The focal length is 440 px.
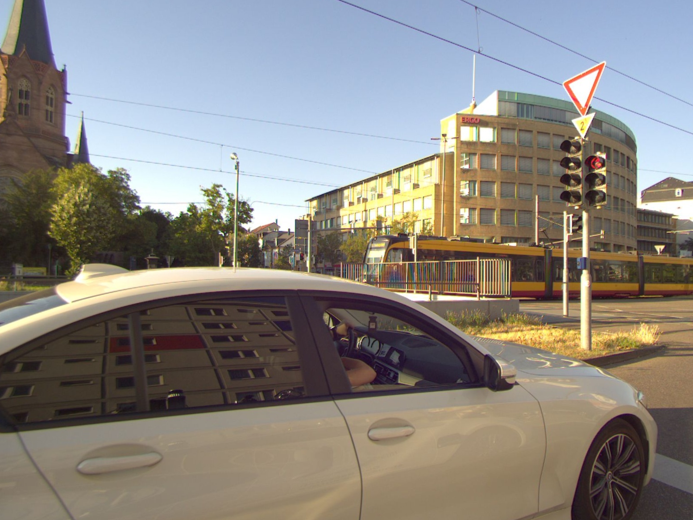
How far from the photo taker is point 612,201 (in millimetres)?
67799

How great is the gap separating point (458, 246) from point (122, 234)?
49.4m

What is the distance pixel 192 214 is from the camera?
6193cm

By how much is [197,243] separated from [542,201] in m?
47.9

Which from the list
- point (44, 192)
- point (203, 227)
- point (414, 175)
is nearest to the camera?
point (203, 227)

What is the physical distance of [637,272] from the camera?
1319 inches

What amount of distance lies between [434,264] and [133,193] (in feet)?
172

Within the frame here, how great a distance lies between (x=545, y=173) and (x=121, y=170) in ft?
187

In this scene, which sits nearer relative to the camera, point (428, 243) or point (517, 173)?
point (428, 243)

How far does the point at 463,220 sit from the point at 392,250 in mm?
37945

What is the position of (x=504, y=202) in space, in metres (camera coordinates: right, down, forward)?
(21.26, -7.31, 58.33)

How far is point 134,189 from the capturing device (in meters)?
59.0

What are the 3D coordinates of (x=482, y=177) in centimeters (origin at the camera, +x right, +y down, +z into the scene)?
(1808, -1053, 5790)

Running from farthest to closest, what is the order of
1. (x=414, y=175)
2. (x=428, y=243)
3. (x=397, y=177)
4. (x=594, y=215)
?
(x=397, y=177) → (x=414, y=175) → (x=594, y=215) → (x=428, y=243)

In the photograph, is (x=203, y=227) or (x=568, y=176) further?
(x=203, y=227)

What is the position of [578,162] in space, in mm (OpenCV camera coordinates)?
(3861, -1552, 7216)

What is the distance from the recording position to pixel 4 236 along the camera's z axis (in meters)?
56.1

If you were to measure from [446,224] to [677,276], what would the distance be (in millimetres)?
35314

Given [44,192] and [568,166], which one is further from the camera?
[44,192]

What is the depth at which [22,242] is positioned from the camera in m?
56.2

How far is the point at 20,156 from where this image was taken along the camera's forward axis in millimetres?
73939

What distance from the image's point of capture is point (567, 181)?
722 centimetres

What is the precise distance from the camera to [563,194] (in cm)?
728
